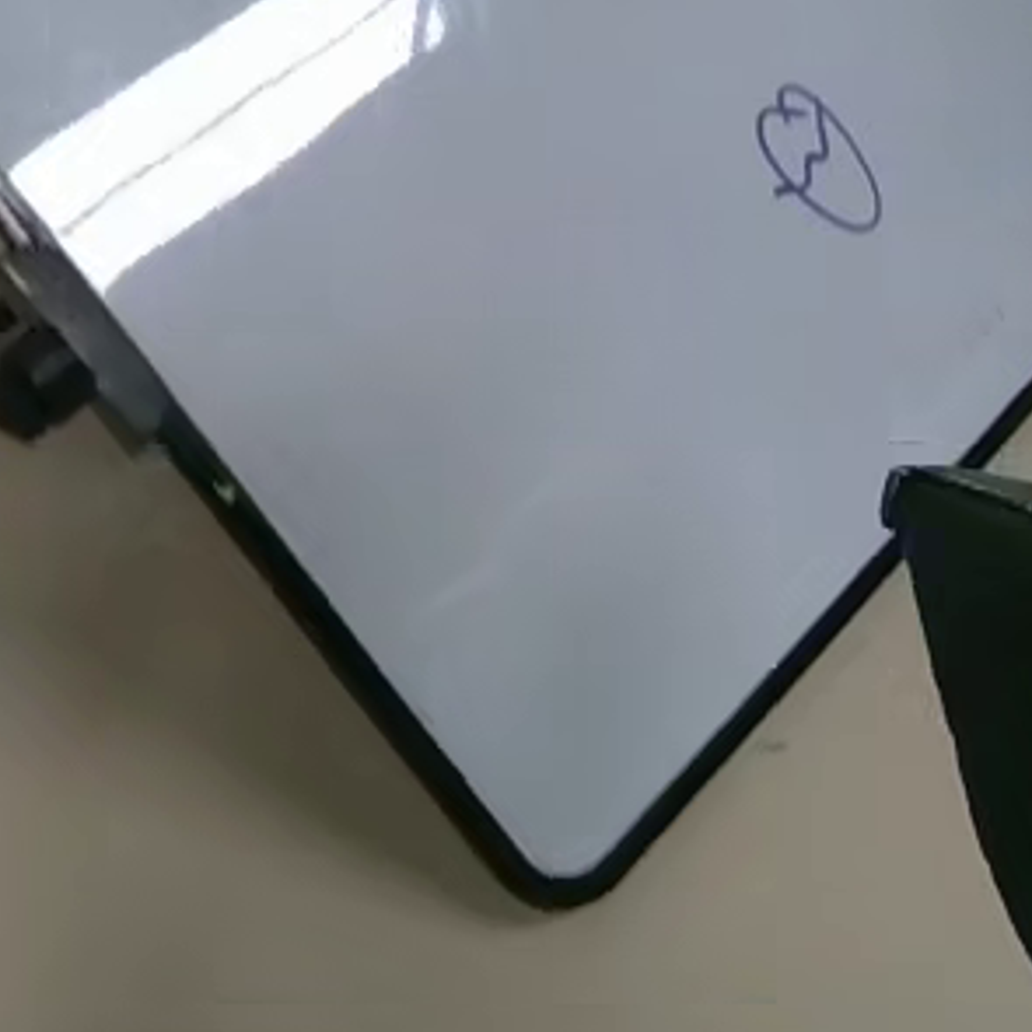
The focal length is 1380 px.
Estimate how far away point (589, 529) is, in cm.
21.4
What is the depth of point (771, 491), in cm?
22.7
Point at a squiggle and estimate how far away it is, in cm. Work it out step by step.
Position in the image: (823, 159)
Edges: (759, 108), (877, 227)
Span in the image = sqrt((877 - 759)**2 + (227 - 108)**2) = 168 px
Real span ~ 3.1 cm
Distance from the camera = focal length * real span / span in the image = 1380 * 3.1 / 168 = 25.5 cm
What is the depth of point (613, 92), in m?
0.230
